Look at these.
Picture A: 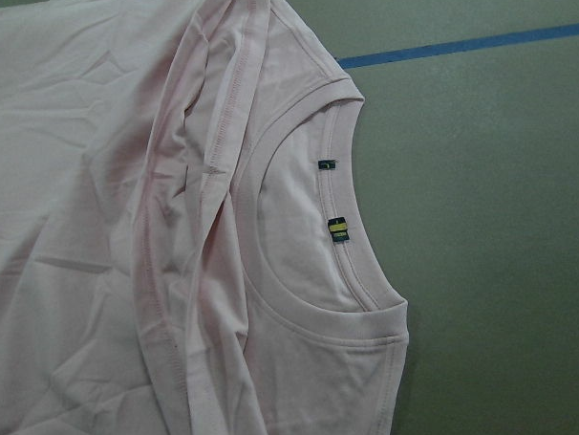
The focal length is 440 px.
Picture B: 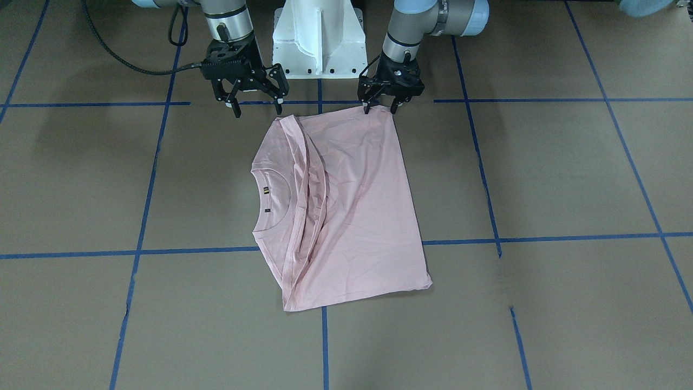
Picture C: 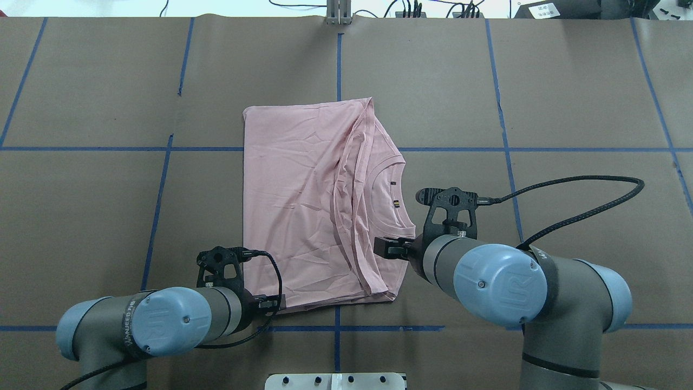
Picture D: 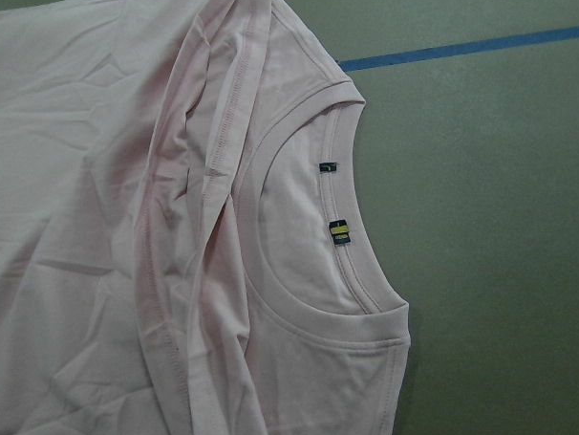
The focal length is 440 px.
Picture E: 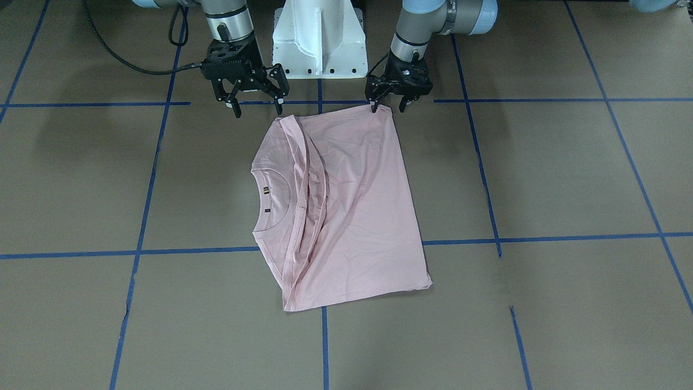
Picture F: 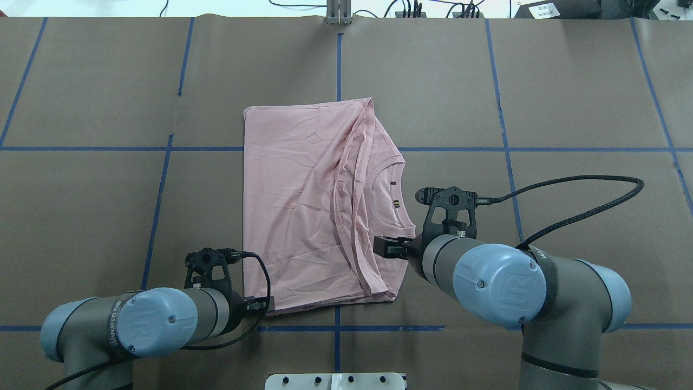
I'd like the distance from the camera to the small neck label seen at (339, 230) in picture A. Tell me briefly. Somewhere near 30.0 cm.
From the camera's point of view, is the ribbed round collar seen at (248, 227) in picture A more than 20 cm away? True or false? True.
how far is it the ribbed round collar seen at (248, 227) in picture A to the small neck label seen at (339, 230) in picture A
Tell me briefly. Looks like 6.4 cm.
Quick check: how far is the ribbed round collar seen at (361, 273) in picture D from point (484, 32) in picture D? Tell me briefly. Straight line: 21.0 cm.
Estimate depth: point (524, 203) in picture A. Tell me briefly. It's 28.4 cm away.
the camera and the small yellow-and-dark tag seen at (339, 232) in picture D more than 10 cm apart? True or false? True.
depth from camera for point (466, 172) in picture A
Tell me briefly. 29.8 cm, roughly.
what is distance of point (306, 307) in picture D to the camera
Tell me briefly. That's 28.8 cm.
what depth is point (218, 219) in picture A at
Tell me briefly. Roughly 31.3 cm.
